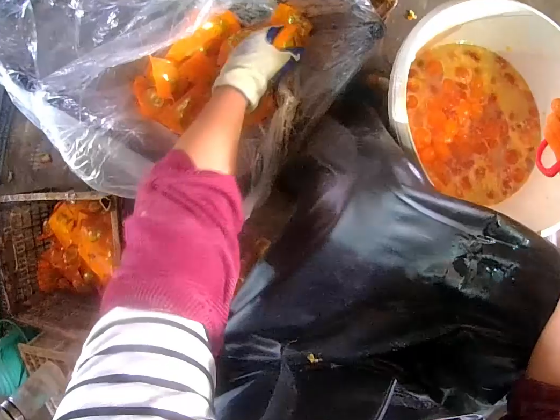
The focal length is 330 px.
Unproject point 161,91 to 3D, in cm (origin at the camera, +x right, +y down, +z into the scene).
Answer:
(-16.2, -15.8, 40.5)

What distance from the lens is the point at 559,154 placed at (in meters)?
0.25

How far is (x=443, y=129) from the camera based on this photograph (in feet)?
1.49

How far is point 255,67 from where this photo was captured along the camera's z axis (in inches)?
14.67

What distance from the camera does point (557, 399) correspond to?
18.3cm

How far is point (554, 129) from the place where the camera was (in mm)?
240

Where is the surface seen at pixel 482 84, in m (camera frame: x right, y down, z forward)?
(0.319, -0.211, 0.435)

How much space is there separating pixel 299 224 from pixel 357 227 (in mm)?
53

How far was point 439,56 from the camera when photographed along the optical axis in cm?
44.2

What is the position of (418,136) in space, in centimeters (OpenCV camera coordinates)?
(20.5, -11.3, 45.8)

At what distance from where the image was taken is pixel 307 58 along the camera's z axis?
43.7 centimetres

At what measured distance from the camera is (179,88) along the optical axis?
0.43 metres

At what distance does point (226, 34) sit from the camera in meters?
0.48
